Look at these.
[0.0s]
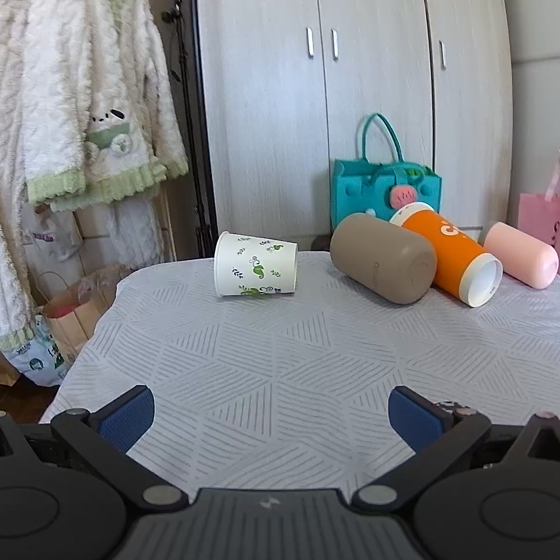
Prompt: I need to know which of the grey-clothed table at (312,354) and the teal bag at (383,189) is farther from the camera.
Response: the teal bag

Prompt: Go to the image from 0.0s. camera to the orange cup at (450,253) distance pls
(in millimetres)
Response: approx. 355 millimeters

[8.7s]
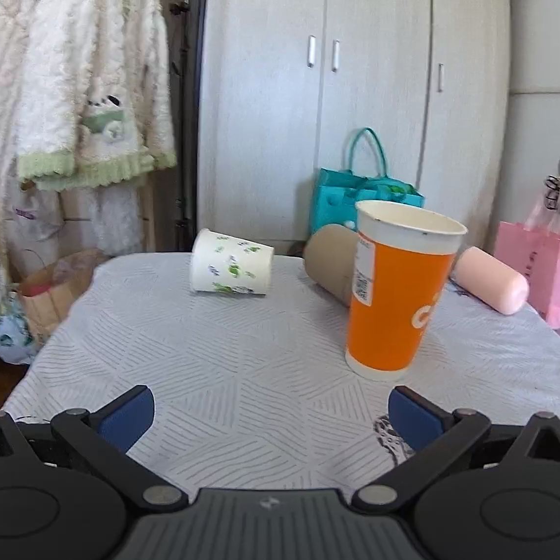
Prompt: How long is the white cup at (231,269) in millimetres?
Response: approx. 86 millimeters

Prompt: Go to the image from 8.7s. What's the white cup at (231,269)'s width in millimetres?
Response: approx. 60 millimeters

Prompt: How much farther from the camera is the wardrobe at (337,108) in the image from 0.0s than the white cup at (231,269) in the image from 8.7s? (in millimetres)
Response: 574 millimeters

